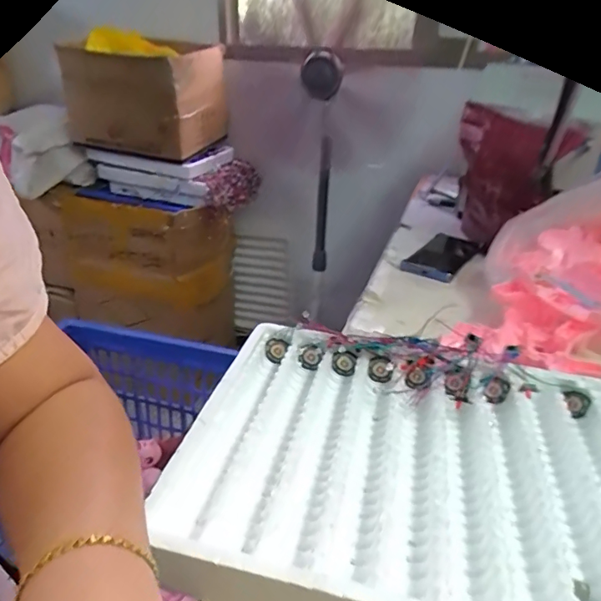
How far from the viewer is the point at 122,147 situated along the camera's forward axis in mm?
1356

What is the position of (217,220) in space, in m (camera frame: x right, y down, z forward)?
(-0.234, -0.224, 1.384)

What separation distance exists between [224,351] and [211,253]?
386 millimetres

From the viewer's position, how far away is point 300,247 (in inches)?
58.74

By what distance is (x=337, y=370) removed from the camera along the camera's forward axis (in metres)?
0.47

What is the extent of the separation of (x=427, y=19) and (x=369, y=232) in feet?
1.64

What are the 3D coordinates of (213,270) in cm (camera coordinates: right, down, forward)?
(-23.6, -8.2, 132.9)

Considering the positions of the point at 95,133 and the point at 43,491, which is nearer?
the point at 43,491

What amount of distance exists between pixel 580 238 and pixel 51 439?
605 millimetres

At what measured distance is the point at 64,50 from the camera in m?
1.22

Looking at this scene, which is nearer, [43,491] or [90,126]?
[43,491]

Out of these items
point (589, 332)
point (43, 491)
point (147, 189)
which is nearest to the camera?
point (43, 491)

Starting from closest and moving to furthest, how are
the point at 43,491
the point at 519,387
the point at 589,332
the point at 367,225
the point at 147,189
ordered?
the point at 43,491 → the point at 519,387 → the point at 589,332 → the point at 367,225 → the point at 147,189

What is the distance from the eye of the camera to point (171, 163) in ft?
4.41

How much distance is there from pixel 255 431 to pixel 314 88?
3.118 feet

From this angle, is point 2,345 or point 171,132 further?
point 171,132

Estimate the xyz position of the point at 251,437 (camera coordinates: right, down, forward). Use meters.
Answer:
(-0.034, 0.096, 0.345)

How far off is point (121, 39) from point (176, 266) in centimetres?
63.9

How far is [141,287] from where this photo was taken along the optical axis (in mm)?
1372

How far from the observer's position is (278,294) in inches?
65.79

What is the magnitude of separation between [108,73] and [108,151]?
0.24 meters

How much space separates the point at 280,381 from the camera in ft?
1.38

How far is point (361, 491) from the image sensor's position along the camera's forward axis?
0.34 metres
